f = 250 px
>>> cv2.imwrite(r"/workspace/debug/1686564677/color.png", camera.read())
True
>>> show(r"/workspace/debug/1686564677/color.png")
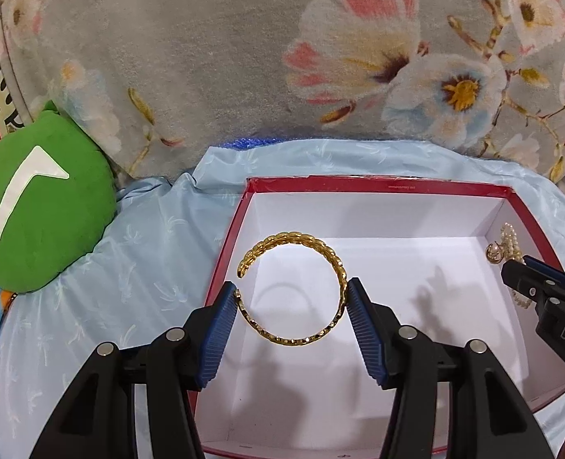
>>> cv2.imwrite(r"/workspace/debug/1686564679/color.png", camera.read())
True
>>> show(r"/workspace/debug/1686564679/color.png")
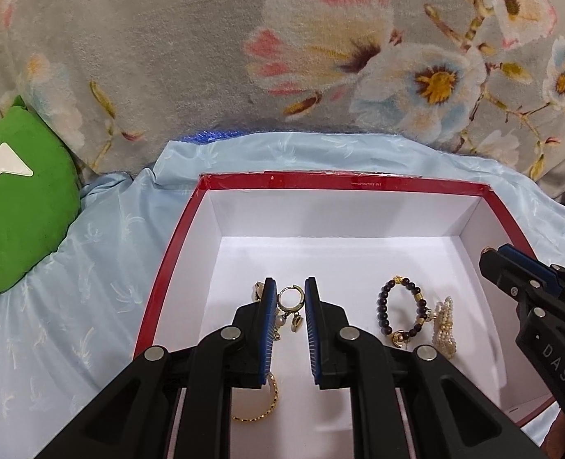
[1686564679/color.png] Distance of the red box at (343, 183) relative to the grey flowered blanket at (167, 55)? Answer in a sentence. The real-world distance between the grey flowered blanket at (167, 55) and the red box at (343, 183) is approximately 26.1 cm.
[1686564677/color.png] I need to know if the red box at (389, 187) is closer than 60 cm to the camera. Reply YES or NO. YES
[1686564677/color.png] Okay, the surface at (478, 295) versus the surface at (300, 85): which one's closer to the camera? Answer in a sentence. Weighing the surface at (478, 295) against the surface at (300, 85) for camera distance, the nearer is the surface at (478, 295).
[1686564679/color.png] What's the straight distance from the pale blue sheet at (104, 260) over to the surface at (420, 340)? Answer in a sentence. The real-world distance between the pale blue sheet at (104, 260) and the surface at (420, 340) is approximately 36.4 cm.
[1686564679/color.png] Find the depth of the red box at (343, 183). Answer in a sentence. The range from the camera to the red box at (343, 183) is 23.5 cm.
